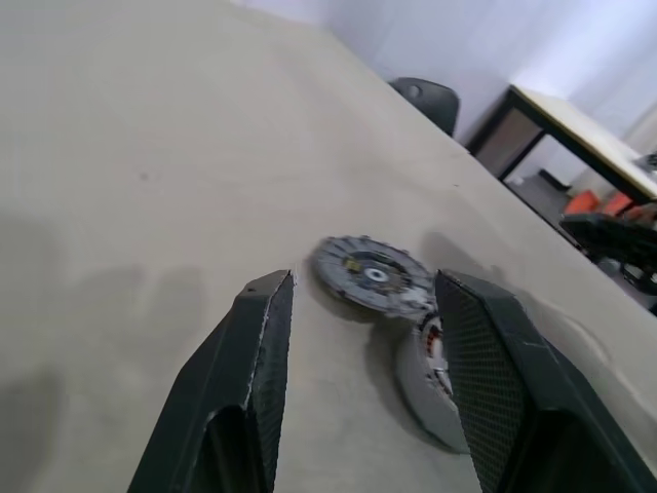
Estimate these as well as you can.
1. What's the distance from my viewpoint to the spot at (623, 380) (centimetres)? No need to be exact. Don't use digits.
thirty-five centimetres
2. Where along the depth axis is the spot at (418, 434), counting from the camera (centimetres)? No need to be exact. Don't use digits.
twenty centimetres
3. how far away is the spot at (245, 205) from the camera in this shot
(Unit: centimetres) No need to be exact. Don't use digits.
twenty-seven centimetres
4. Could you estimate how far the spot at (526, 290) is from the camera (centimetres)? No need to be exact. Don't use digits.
thirty-eight centimetres
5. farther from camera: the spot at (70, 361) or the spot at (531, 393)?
the spot at (70, 361)
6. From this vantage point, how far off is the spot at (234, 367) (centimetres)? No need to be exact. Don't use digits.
seven centimetres
